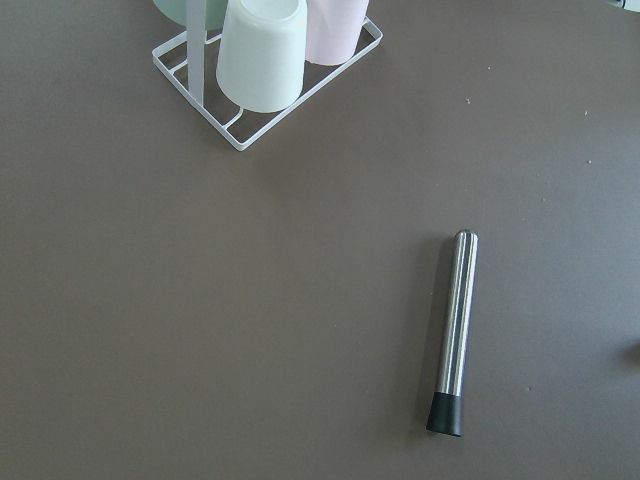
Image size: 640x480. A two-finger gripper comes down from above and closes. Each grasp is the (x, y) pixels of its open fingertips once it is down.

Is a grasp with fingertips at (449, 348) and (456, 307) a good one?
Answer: No

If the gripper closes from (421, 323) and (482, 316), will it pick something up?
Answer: Yes

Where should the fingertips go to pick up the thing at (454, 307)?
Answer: [[433, 321], [471, 333]]

